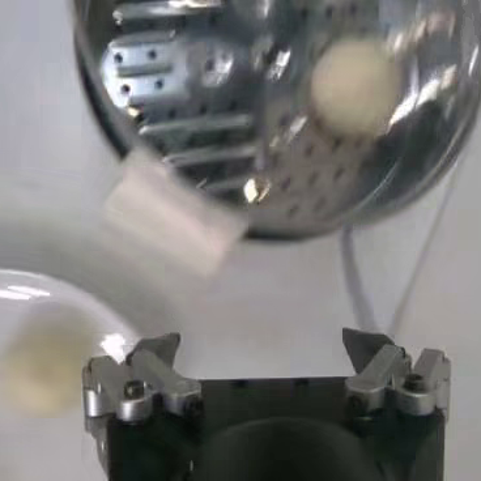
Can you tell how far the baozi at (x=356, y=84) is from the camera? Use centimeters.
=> Close to 32.2 centimeters.
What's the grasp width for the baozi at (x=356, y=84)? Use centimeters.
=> I'd estimate 6.7 centimeters.
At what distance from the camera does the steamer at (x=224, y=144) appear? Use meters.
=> 0.334 meters.
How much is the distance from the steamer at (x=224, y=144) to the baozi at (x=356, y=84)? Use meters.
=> 0.109 meters or so.
